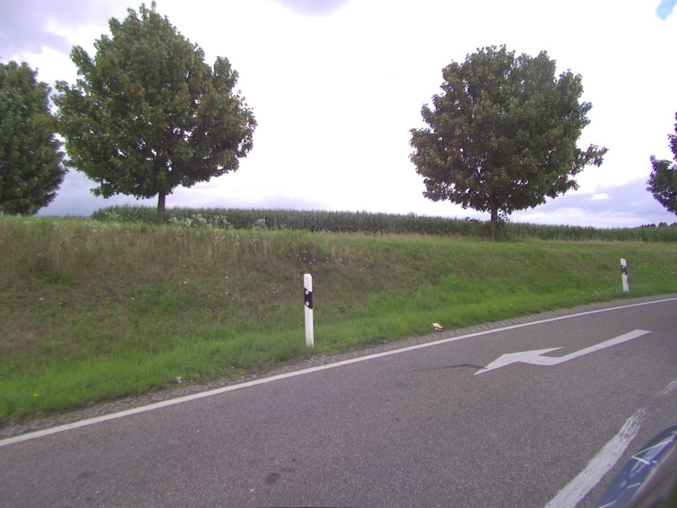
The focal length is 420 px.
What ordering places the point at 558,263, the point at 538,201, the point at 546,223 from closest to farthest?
1. the point at 558,263
2. the point at 538,201
3. the point at 546,223

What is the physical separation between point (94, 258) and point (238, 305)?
2.79 m

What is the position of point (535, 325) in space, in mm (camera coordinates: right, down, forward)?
(3600, 1258, 8023)

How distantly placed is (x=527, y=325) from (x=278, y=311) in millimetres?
4617

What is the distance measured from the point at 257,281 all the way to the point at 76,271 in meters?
3.44

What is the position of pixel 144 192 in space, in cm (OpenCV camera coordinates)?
(-824, -250, 1731)

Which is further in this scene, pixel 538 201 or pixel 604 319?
pixel 538 201

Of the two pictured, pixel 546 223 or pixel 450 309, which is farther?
pixel 546 223

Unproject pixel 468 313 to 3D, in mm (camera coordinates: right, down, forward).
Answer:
(2567, 1132, 8577)

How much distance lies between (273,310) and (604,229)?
44186mm

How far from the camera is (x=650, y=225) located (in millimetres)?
48168

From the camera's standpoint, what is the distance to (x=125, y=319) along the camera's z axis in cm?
666

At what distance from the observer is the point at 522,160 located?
21509 millimetres

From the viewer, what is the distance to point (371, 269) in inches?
444

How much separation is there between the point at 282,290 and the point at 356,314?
1.67 metres

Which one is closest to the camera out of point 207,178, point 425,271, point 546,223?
point 425,271

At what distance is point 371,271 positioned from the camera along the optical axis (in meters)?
11.2

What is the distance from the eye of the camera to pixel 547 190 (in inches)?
945

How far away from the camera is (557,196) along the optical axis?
79.2 feet

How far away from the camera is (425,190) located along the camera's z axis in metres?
26.6

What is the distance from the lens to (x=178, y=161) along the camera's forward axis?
55.3 feet

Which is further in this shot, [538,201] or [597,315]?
[538,201]

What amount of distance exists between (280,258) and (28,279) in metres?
5.13
